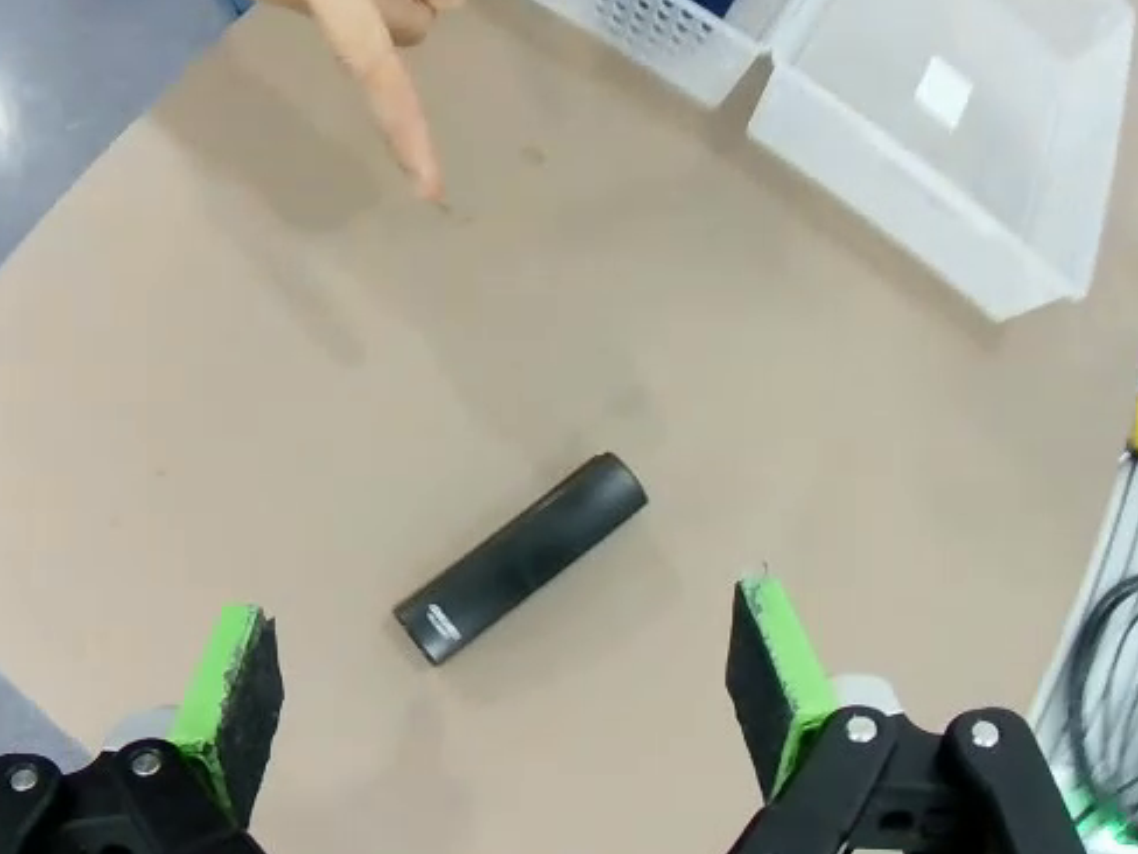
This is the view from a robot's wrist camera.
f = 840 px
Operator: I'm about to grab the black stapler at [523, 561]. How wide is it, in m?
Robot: 0.029 metres.
